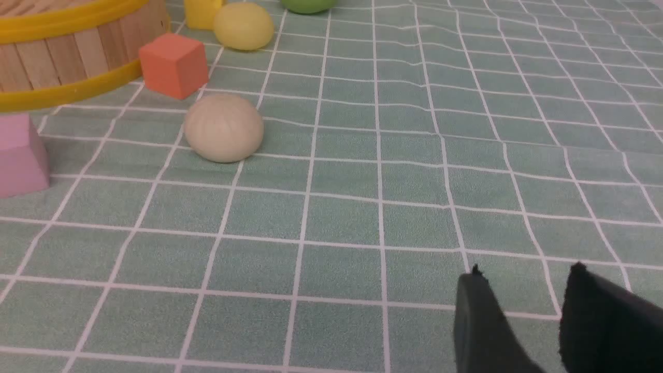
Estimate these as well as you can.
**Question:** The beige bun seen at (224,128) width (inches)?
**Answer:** Approx. 2.0 in

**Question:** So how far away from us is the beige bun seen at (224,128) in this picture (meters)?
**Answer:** Approx. 0.305 m

